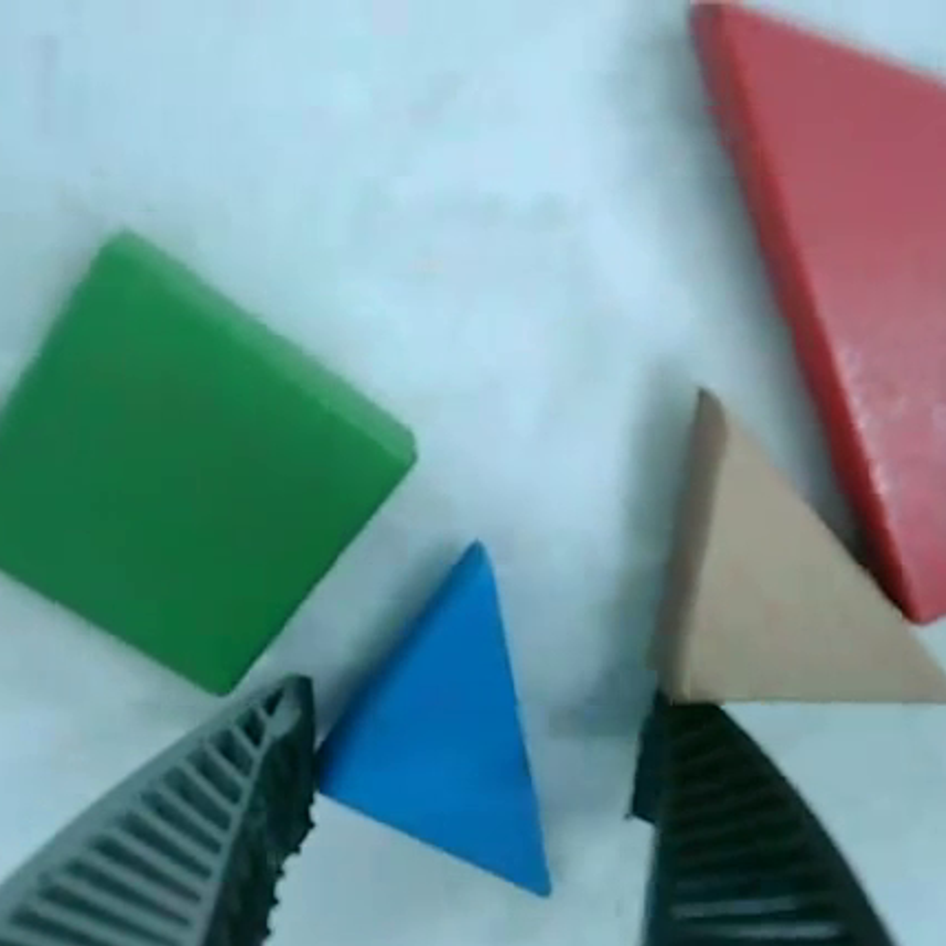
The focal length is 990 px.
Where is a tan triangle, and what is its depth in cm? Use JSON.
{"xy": [772, 596], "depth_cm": 11.0}
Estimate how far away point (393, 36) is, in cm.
9.7
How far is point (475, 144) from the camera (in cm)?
10.1
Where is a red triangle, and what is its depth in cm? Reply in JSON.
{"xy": [925, 329], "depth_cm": 10.1}
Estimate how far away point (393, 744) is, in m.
0.12
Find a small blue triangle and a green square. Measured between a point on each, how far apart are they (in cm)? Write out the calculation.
Small blue triangle: at (437, 726), depth ~ 11.8 cm
Green square: at (175, 461), depth ~ 10.4 cm
Gap across the image ~ 4.1 cm
Depth gap = 11.8 - 10.4 = 1.4 cm
Total distance = sqrt(gap across the image**2 + depth gap**2) = sqrt(4.1**2 + 1.4**2) = 4.3 cm
